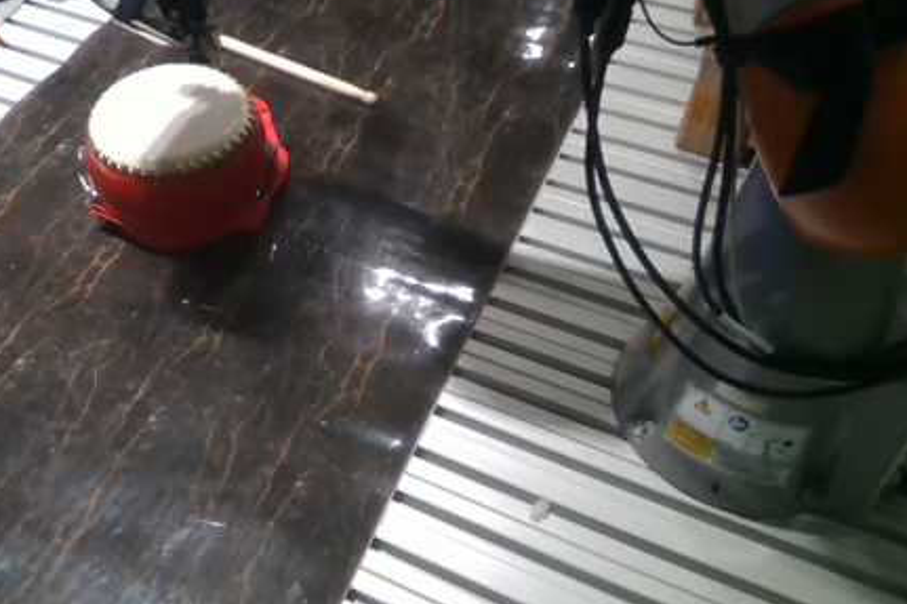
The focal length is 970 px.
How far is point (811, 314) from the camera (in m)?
0.655
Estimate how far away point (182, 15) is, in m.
0.799
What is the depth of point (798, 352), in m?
0.657
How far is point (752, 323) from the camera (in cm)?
66.8
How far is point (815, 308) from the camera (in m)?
0.655
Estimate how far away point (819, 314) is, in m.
0.654
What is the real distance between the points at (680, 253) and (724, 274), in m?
0.053
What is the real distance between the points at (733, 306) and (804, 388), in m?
0.073
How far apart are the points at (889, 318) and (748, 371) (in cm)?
9.6
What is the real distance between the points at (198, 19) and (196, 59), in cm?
3.4
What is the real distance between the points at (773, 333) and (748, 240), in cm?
6.7
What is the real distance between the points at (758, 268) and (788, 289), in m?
0.023
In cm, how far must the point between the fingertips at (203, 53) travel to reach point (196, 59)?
2.1
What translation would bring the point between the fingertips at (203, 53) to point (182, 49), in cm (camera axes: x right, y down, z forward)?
-1.5, 0.1, -2.3
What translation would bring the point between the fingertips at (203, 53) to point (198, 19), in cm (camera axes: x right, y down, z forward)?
-0.1, -2.4, -2.4
